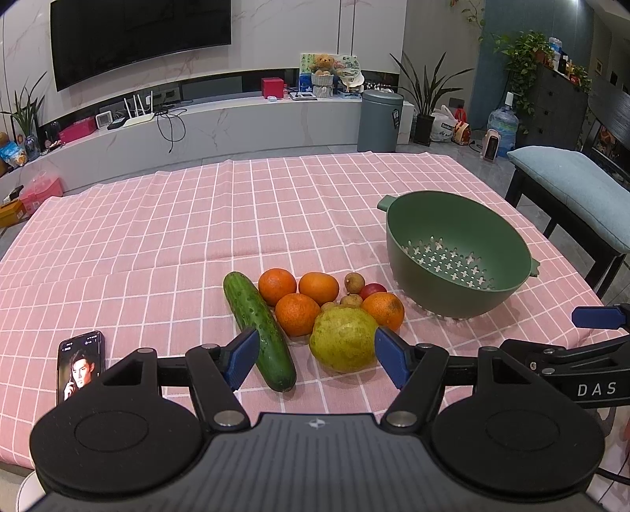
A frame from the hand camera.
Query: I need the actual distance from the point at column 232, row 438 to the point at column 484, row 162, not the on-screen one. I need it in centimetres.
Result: About 243.5 centimetres.
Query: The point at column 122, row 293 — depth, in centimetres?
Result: About 33.7 centimetres.
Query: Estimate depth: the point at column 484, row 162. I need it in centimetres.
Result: About 191.9 centimetres.
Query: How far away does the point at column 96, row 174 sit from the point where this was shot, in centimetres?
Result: About 146.2 centimetres.
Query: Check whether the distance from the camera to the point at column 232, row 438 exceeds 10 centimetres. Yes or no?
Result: No.
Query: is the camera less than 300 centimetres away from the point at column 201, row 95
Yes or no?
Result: Yes.
